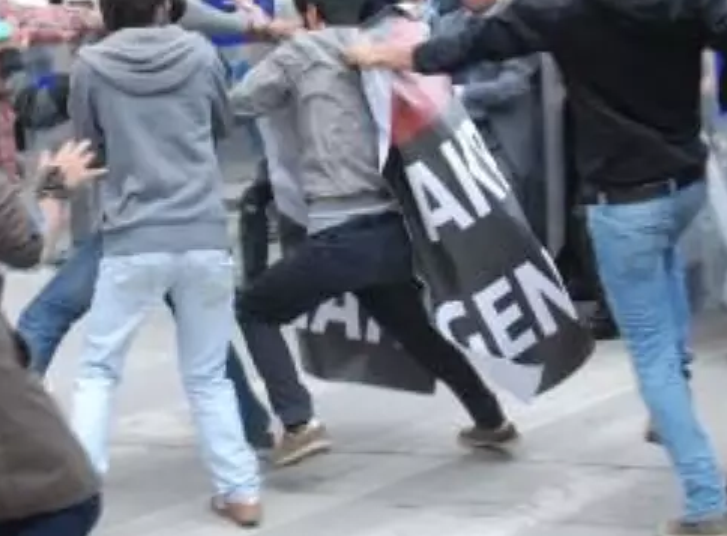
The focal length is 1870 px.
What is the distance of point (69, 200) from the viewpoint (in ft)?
26.7

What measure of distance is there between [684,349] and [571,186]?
3.39 m

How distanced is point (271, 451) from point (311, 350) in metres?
0.40

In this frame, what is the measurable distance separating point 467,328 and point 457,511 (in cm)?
62

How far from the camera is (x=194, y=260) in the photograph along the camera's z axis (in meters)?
5.49

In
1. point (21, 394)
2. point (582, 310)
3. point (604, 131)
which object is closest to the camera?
point (21, 394)

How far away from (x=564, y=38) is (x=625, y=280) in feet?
2.32

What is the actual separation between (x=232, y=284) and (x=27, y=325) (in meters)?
1.07

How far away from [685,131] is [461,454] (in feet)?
5.72

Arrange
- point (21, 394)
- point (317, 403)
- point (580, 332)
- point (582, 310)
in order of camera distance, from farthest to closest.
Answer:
point (582, 310), point (317, 403), point (580, 332), point (21, 394)

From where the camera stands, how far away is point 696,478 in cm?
531

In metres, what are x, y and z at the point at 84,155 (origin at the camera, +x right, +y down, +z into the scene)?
(-0.70, -0.28, 4.66)

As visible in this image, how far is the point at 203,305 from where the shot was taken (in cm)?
557

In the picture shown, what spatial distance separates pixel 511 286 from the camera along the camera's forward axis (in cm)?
618

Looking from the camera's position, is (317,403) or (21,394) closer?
(21,394)

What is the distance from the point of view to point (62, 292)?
21.1 feet

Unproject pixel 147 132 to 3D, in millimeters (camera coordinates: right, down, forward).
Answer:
(-629, -394, 5448)

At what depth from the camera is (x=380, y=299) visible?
6328mm

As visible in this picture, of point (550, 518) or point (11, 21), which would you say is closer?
point (550, 518)

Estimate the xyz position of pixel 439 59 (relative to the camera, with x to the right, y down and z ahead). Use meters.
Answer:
(0.22, -0.61, 5.43)

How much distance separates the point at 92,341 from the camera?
18.0ft

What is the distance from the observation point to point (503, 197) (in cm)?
624

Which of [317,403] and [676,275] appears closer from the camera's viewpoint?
[676,275]
